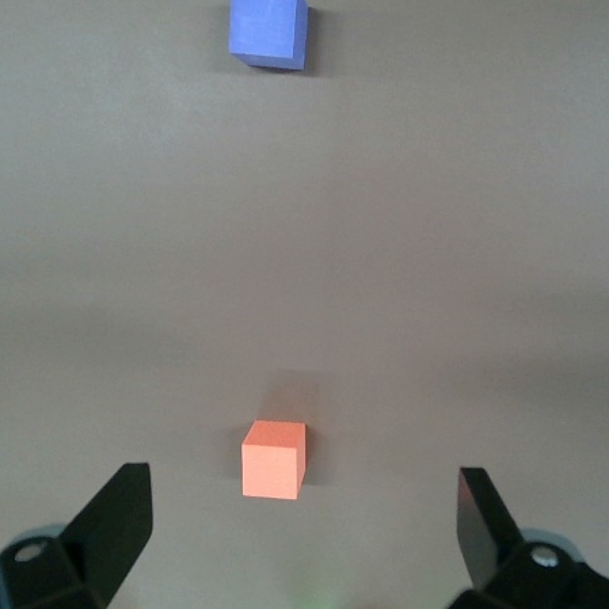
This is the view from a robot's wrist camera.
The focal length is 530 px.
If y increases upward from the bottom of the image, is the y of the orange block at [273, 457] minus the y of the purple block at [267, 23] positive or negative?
negative
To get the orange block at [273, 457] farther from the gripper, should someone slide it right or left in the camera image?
left
